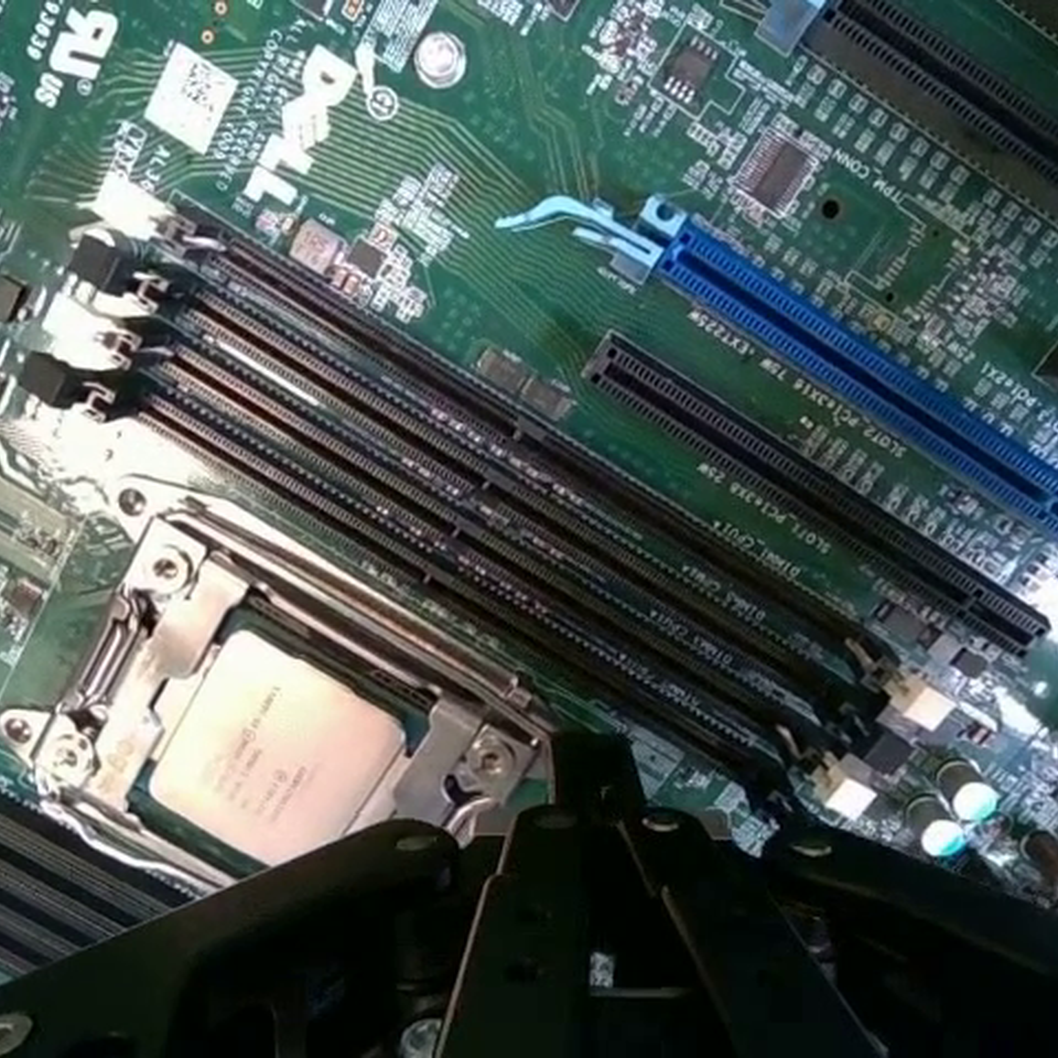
Judging by the image, how wide do you think the cpu is in centimeters? Just the number. 3.7
How far off is the motherboard near x=477, y=243 from the cpu near x=276, y=748 in centimeters? Just the number. 9.8
depth of the motherboard
Report lengths in centimeters. Just the number. 14.4
